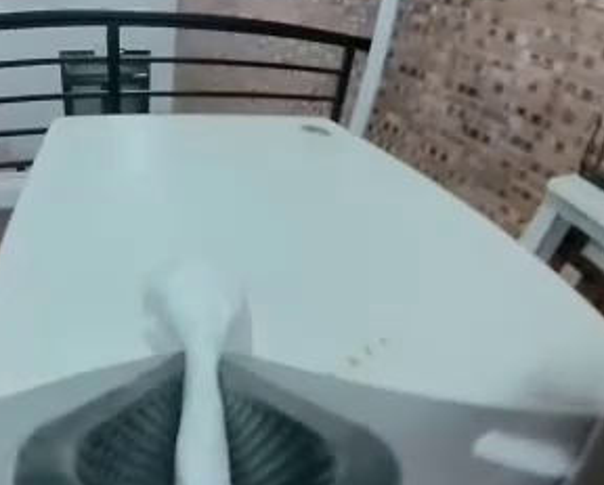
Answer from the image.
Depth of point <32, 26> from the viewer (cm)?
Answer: 77.7 cm.
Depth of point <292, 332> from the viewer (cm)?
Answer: 23.3 cm.
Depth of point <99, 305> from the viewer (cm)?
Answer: 18.8 cm.
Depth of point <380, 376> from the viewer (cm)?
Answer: 22.7 cm.
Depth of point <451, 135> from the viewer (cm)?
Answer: 166.5 cm.
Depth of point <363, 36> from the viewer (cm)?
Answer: 192.0 cm.
